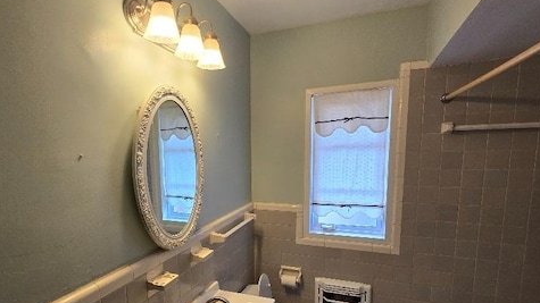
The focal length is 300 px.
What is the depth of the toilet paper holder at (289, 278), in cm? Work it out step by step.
Endpoints: (290, 266), (290, 289)
Actual size: about 17.0 cm
Apparent size = 289 - 266 = 23 px
Distance from the camera = focal length * actual size / apparent size = 300 * 17.0 / 23 = 221.7 cm
